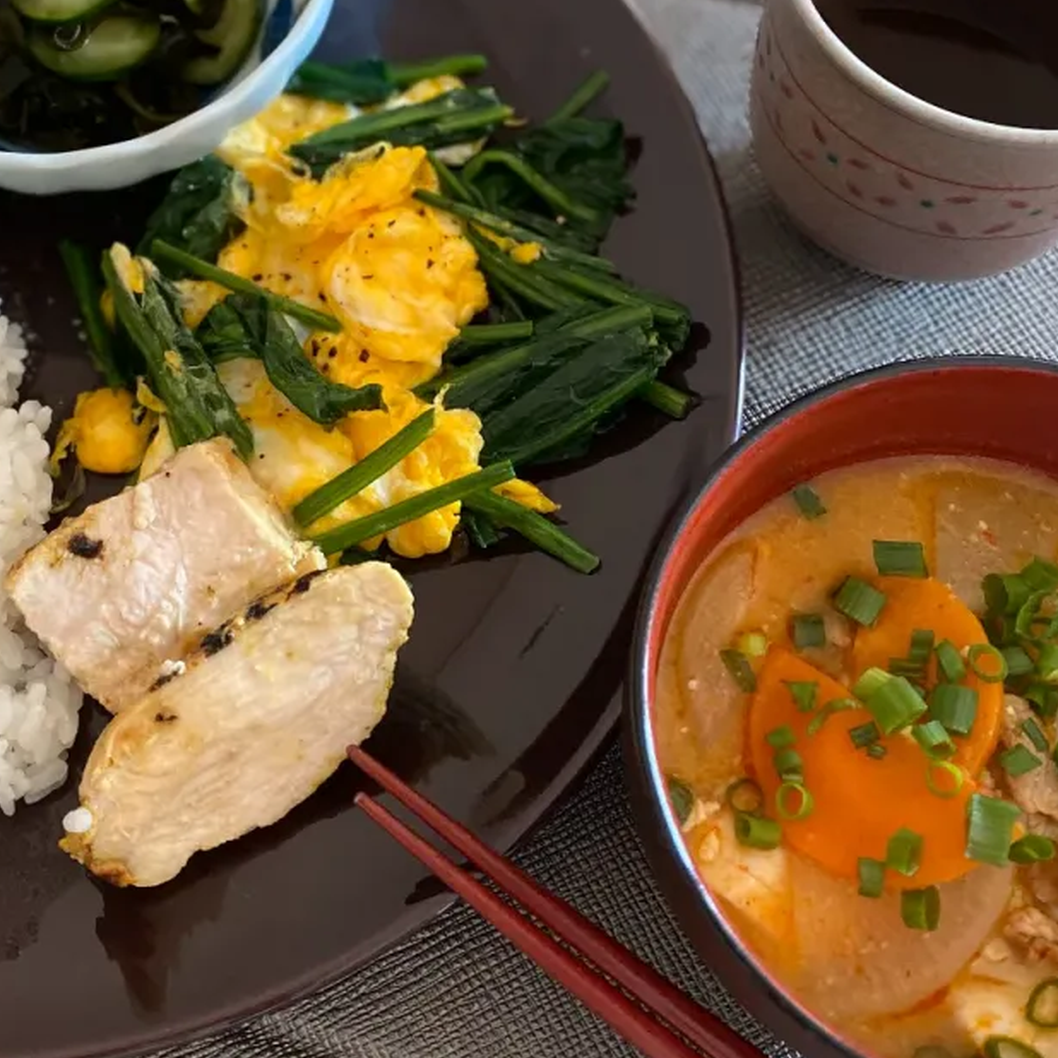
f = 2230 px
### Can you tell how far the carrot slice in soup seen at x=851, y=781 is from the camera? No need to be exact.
About 35cm

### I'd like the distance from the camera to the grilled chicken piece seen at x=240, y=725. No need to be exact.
About 37cm

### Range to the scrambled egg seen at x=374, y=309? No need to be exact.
About 41cm

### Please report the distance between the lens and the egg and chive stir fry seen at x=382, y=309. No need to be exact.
About 41cm

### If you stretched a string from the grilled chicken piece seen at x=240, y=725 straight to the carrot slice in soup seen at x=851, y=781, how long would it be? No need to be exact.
About 10cm

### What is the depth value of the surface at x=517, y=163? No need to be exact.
About 43cm

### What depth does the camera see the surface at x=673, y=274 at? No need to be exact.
About 42cm

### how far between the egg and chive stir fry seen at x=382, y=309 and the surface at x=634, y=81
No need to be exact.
About 7cm

